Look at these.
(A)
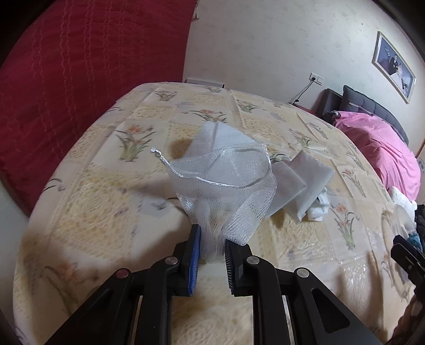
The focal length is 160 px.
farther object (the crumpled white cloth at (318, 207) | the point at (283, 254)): The crumpled white cloth at (318, 207)
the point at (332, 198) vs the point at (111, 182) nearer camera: The point at (111, 182)
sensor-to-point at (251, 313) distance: 0.096 m
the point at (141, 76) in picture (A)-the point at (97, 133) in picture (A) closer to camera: The point at (97, 133) in picture (A)
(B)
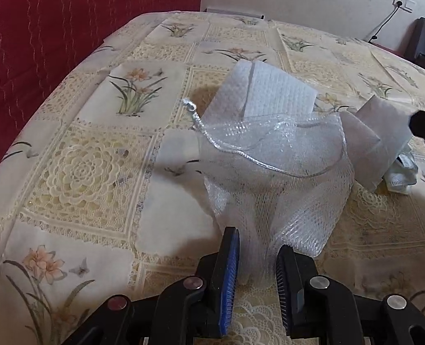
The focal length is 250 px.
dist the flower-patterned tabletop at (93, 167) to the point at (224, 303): 0.134 m
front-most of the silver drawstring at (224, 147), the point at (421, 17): The silver drawstring at (224, 147)
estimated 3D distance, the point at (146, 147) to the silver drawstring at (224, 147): 0.060 m
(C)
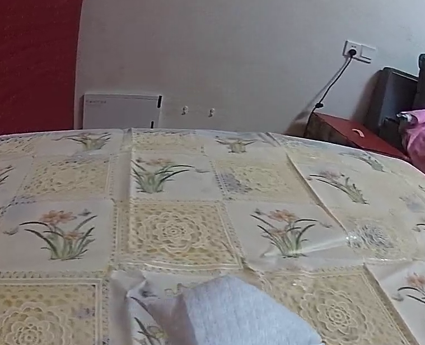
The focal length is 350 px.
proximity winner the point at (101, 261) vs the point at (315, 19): The point at (101, 261)
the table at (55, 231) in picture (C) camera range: 0.260 m
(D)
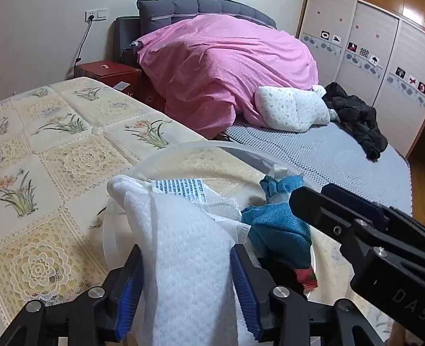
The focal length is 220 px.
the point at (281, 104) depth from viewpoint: 1.075 m
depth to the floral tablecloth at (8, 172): 0.182 m
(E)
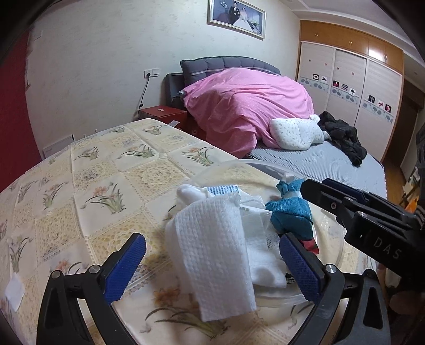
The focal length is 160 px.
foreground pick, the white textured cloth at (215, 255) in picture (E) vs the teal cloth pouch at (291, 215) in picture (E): The white textured cloth
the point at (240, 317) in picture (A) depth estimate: 0.093 m
